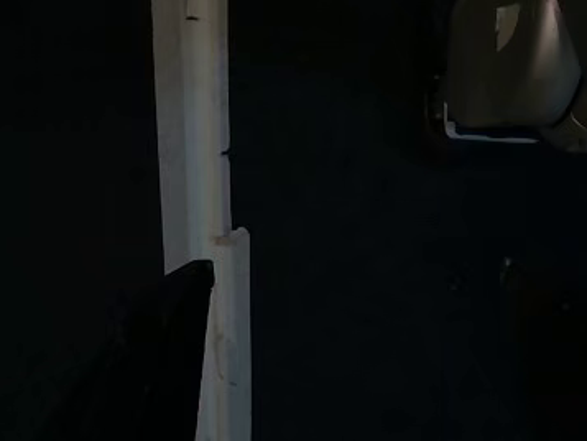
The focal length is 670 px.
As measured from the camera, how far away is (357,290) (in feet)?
1.91

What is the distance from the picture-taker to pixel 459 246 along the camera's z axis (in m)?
0.56

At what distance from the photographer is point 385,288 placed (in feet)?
1.90

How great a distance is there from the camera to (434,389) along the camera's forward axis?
1.985ft

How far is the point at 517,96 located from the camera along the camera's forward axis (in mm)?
241

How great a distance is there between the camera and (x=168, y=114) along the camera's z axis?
21.57 inches

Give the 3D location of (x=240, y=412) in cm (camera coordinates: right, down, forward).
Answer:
(-4.8, 17.7, 62.3)

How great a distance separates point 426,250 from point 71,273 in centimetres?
30.3

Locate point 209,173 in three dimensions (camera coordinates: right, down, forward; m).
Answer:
(-0.070, -0.039, 0.565)

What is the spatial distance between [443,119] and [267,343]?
0.25m

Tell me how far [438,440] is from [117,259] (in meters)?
0.33

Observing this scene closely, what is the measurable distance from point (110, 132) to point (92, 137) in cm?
1.5

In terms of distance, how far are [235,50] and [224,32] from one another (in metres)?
0.02

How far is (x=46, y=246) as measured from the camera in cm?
57.2

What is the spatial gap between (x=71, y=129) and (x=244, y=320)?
0.719 feet

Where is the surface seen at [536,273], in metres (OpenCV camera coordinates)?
(0.037, 0.008, 0.101)

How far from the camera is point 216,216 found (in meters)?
0.57

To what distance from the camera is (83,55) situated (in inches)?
20.89
